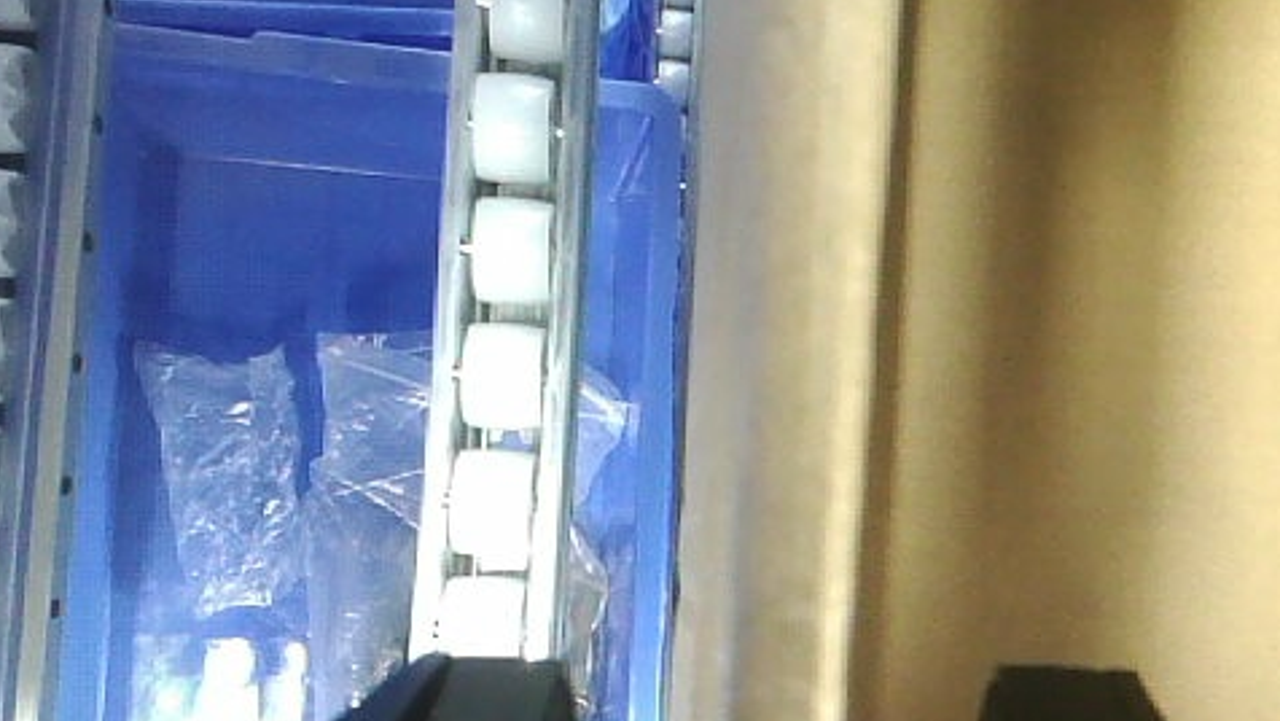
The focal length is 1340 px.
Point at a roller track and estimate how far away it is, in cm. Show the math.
Pixel: (501, 289)
Endpoints: (438, 264), (578, 272)
Span in the image = √((578 - 438)² + (272 - 264)²) = 140 px
Actual span ≈ 4.2 cm
Depth = focal length × actual span / span in the image = 1340 × 4.2 / 140 = 40.2 cm
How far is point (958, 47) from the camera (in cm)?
34.2
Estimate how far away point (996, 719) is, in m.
0.114
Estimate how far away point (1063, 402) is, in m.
0.339
